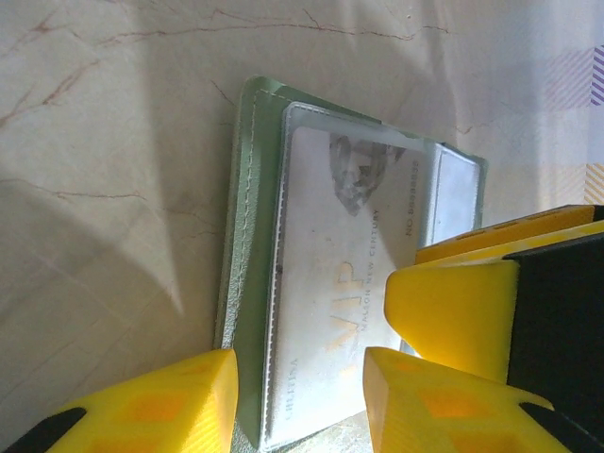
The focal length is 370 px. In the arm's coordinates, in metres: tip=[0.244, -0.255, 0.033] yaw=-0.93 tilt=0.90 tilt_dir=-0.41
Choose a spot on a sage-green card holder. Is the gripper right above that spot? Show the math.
Sage-green card holder: pixel (247, 189)
Where the gripper would land: (273, 358)
Gap right in the picture: about -0.008 m
Gap up in the picture: about 0.045 m
Picture right, in the arm's axes = (cos(yaw), sin(yaw)) = (cos(-0.93), sin(-0.93)) = (0.598, -0.802)
Picture up, in the arm's axes = (-sin(yaw), cos(yaw)) = (0.802, 0.598)
Move = gap right * picture right + gap up * picture up = -0.008 * (0.598, -0.802) + 0.045 * (0.802, 0.598) = (0.031, 0.033) m
Goal = tip + move = (0.244, -0.255) + (0.031, 0.033) = (0.275, -0.222) m
Distance to move = sqrt(0.031^2 + 0.033^2) = 0.045 m
Lined up (within 0.02 m)? 0.045 >= 0.02, so no
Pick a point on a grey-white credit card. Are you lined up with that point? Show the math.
Grey-white credit card: pixel (330, 246)
Where the gripper would land: (273, 358)
Gap right in the picture: about 0.019 m
Gap up in the picture: about 0.028 m
Picture right, in the arm's axes = (cos(yaw), sin(yaw)) = (cos(-0.93), sin(-0.93)) = (0.598, -0.802)
Picture up, in the arm's axes = (-sin(yaw), cos(yaw)) = (0.802, 0.598)
Move = gap right * picture right + gap up * picture up = 0.019 * (0.598, -0.802) + 0.028 * (0.802, 0.598) = (0.034, 0.002) m
Goal = tip + move = (0.244, -0.255) + (0.034, 0.002) = (0.278, -0.253) m
Distance to move = sqrt(0.034^2 + 0.002^2) = 0.034 m
Lined up (within 0.02 m)? 0.034 >= 0.02, so no
